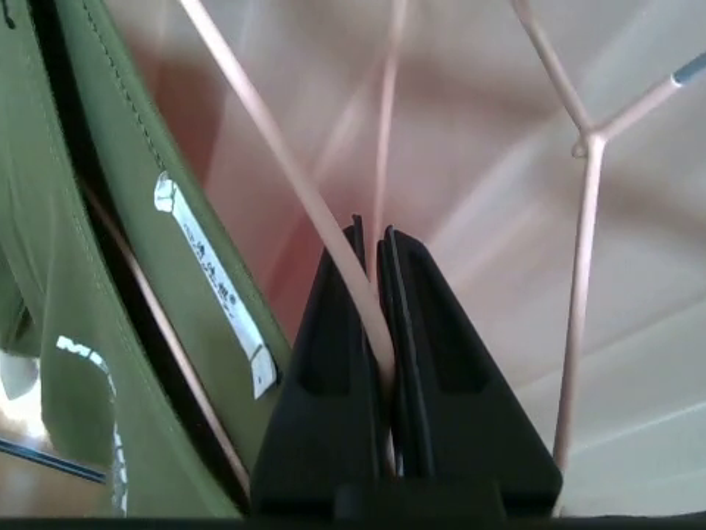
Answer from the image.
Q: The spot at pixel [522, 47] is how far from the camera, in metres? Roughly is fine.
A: 0.30m
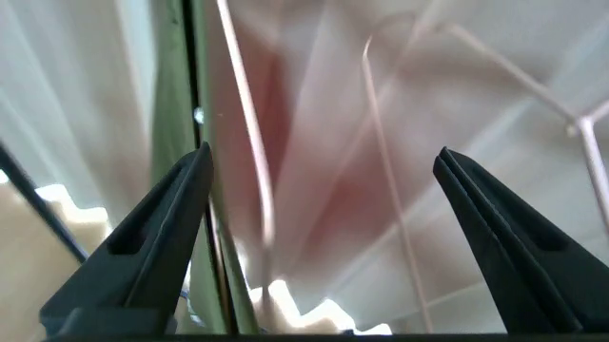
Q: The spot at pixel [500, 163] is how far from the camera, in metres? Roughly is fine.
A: 0.41m
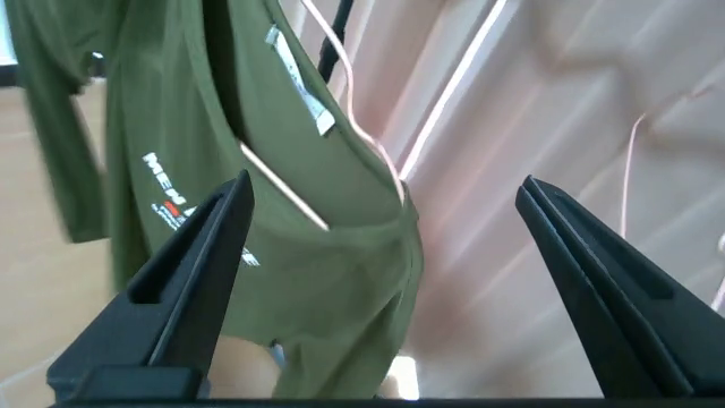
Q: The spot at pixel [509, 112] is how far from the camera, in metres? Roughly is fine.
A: 0.62m
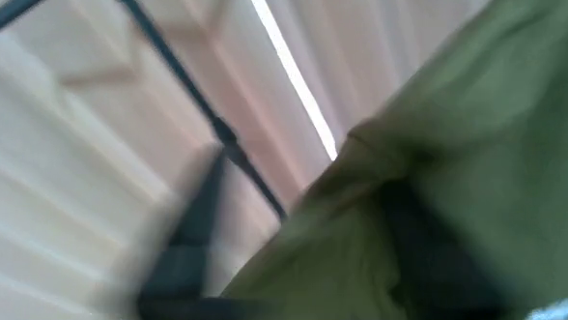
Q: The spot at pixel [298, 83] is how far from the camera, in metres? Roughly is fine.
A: 0.72m
